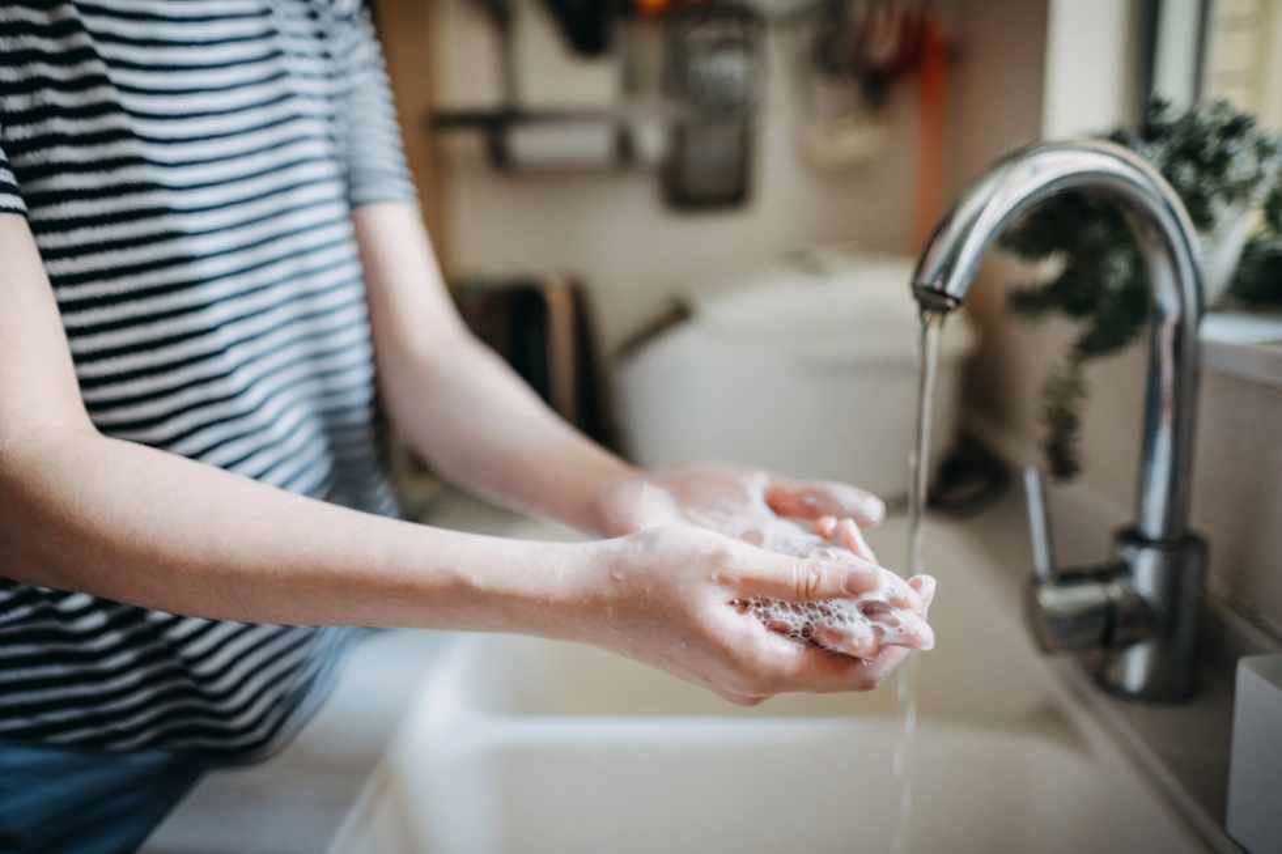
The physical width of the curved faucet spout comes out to 13.0 cm.
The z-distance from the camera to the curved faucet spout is 47.8 cm.
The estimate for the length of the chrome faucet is 29.3 cm.
